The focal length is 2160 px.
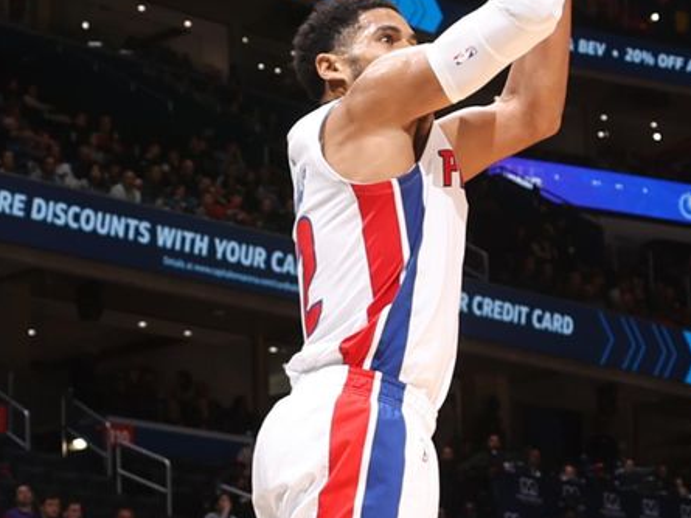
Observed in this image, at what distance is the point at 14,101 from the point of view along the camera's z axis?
27.8m

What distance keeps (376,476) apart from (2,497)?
16170 mm

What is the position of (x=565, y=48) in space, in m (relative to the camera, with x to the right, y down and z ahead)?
(0.49, -0.47, 4.80)

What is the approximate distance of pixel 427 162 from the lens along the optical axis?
4.64m

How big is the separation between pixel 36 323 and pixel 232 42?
21.0ft

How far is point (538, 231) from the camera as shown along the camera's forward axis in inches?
1334

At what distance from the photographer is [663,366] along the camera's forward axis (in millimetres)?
32539

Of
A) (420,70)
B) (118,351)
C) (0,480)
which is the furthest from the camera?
(118,351)

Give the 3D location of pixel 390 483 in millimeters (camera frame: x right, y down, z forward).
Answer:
(92, 459, 4438)

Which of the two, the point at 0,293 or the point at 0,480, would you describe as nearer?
the point at 0,480

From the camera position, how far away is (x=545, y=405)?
35.9 meters

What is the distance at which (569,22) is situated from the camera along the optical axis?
15.8ft

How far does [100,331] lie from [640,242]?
10549mm

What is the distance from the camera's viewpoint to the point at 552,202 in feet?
116

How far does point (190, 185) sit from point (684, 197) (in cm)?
1244

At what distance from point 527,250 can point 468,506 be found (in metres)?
8.02

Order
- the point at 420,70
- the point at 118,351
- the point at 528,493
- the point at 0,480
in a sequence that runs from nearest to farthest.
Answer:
the point at 420,70 → the point at 0,480 → the point at 528,493 → the point at 118,351

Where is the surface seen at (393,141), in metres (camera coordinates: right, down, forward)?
(0.10, -0.25, 4.54)

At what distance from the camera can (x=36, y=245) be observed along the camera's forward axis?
84.2ft

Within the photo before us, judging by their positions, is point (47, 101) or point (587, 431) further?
point (587, 431)

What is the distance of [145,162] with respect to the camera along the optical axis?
28.5 meters

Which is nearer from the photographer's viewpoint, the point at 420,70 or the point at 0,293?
the point at 420,70

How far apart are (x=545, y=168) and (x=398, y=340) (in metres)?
32.9
